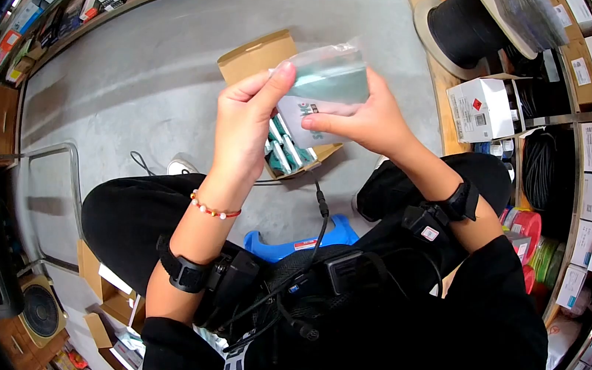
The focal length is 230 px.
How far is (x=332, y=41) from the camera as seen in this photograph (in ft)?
1.919

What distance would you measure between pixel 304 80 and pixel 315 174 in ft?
1.495

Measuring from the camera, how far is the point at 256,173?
19.9 centimetres

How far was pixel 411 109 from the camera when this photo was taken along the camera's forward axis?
2.089 ft

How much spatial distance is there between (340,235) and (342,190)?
162 millimetres

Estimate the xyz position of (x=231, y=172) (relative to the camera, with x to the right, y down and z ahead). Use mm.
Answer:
(-51, -10, 174)

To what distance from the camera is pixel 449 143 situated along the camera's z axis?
65.1 cm

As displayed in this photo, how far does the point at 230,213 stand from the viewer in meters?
0.196

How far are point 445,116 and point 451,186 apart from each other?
0.607m

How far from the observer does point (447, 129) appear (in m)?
0.642

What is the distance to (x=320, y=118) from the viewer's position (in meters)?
0.197

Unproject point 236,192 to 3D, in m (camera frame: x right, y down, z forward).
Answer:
(-0.050, 0.007, 0.187)

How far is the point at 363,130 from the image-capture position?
186 mm

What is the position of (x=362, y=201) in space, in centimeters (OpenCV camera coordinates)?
(16.8, 4.3, 56.2)

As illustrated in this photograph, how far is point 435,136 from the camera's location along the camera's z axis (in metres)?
0.659

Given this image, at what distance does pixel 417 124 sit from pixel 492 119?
0.258 meters

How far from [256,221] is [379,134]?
500 millimetres

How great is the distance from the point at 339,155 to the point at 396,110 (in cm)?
44.0
